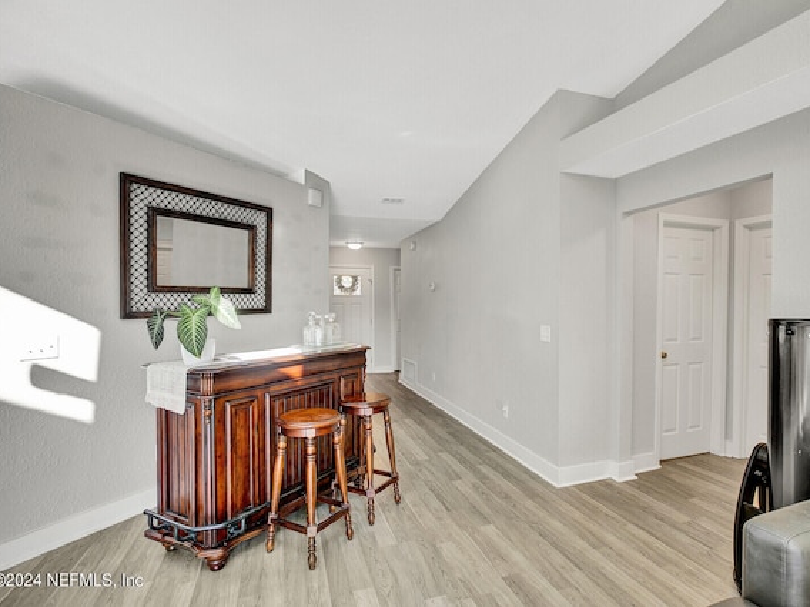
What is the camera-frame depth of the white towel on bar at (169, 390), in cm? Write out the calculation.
Edges: (174, 361), (174, 413)
True size parallel to the image plane ~ 26.0 cm
Size in the image = 413 - 361 = 52 px
Focal length ~ 450 px
Depth = focal length * true size / size in the image = 450 * 26.0 / 52 = 225.0 cm
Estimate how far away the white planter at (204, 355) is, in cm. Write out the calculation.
Edges: (180, 351), (216, 351)
True size parallel to the image plane ~ 18.5 cm
Size in the image = 216 - 180 = 36 px
Depth = focal length * true size / size in the image = 450 * 18.5 / 36 = 231.2 cm
